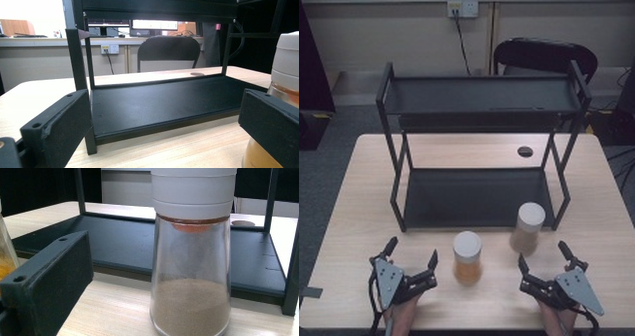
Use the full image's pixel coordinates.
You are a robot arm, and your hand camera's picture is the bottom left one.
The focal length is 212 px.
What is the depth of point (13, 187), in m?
1.324
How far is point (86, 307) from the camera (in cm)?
21.7
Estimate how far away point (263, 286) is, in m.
0.215
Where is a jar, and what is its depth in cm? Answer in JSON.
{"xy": [190, 250], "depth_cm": 14.1}
